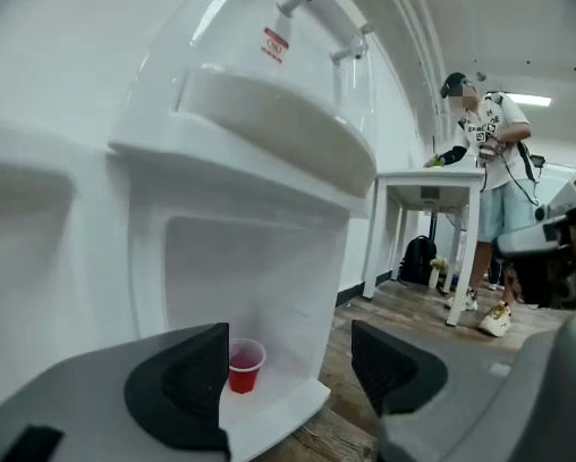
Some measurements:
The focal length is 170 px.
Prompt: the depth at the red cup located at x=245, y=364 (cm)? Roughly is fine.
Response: 25

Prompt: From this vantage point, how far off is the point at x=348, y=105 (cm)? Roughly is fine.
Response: 23

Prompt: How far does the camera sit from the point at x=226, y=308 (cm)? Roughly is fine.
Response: 32

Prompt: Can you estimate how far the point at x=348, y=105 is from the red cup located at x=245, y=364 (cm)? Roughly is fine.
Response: 47

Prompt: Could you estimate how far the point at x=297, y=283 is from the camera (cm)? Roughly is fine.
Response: 31

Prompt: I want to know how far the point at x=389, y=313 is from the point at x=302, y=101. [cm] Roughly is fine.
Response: 97

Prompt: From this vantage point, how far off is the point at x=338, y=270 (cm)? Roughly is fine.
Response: 28

